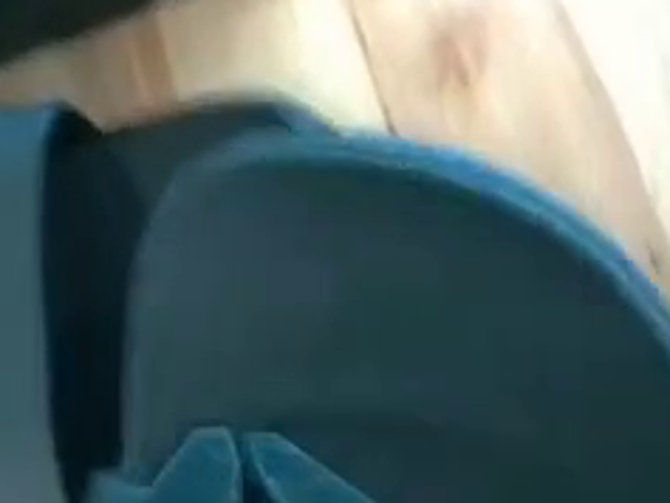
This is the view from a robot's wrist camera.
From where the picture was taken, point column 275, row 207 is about 16.6 centimeters away.
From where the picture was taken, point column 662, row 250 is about 17.6 centimeters away.
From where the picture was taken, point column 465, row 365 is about 15.9 centimeters away.
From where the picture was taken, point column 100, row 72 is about 23.5 centimeters away.
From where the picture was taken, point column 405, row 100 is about 20.0 centimeters away.
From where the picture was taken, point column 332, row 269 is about 16.5 centimeters away.
